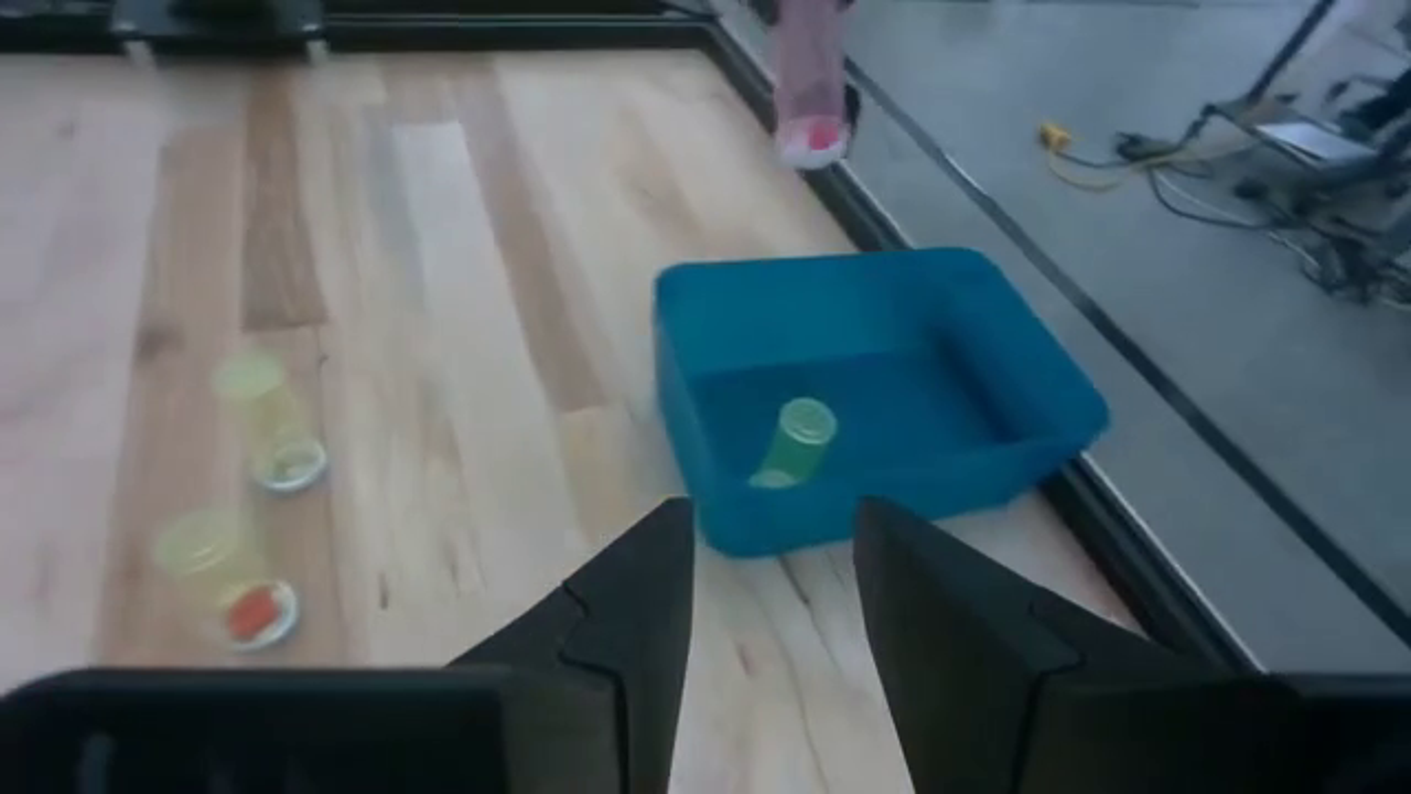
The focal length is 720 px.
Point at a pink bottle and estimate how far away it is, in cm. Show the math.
Pixel: (810, 133)
Endpoints: (776, 85), (842, 82)
Apparent span = √((842 - 776)² + (85 - 82)²) = 66 px
True span ≈ 2.4 cm
Distance from the camera = focal length × true span / apparent span = 720 × 2.4 / 66 = 26.2 cm
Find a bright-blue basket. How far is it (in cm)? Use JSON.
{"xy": [898, 334], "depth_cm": 40.6}
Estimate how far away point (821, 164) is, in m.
0.272
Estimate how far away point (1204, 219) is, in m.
2.338
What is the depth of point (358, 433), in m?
0.321
